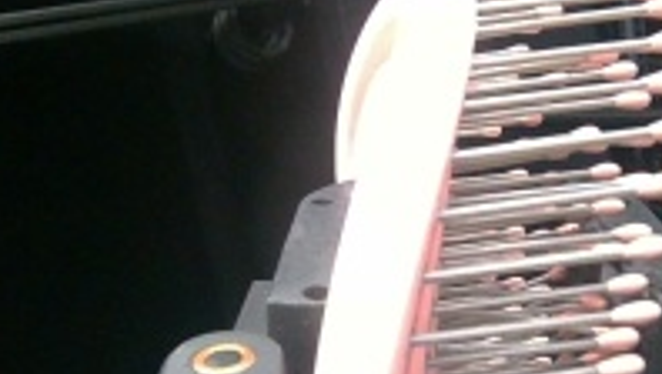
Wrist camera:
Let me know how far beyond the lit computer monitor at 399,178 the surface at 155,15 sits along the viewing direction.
This photo doesn't show any lit computer monitor.

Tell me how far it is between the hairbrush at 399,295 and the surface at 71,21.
~1.13 meters

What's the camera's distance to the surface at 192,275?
It's roughly 1.33 meters from the lens.

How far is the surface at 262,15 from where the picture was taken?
About 1.37 meters from the camera.

